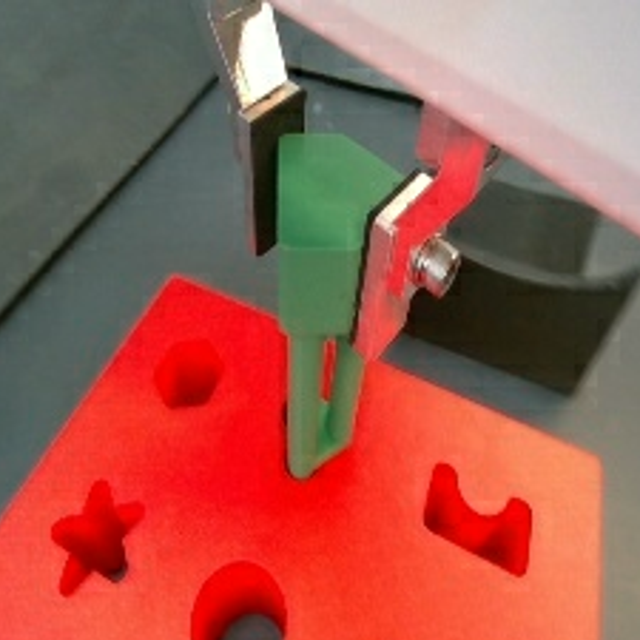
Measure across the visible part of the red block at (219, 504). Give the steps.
Real size ≈ 25.2 cm
Edges: (12, 504), (598, 504)
Apparent size = 598 − 12 = 586 px
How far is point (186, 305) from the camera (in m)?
0.249
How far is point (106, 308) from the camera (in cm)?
31.7
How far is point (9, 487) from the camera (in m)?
0.250
